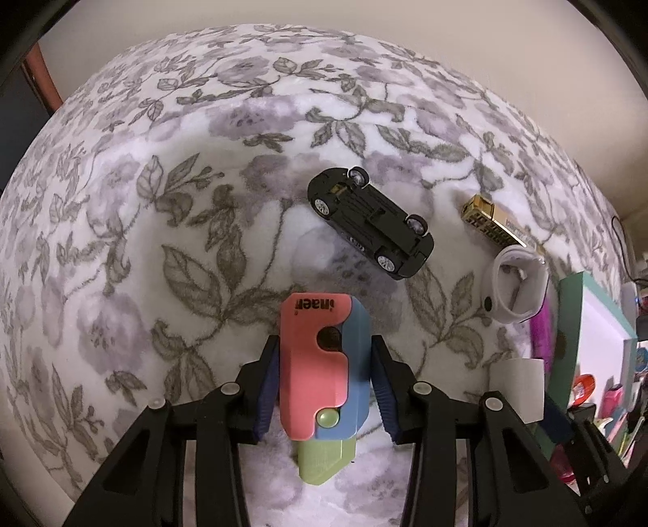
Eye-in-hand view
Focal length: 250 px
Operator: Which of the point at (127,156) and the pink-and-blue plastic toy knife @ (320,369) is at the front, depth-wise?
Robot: The pink-and-blue plastic toy knife @ (320,369)
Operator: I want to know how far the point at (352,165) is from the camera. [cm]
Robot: 16.2 cm
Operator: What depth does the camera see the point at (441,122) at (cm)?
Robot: 17.9 cm
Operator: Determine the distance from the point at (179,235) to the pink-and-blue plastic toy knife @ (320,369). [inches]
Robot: 4.6 in
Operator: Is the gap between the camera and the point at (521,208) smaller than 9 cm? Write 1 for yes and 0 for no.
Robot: 0
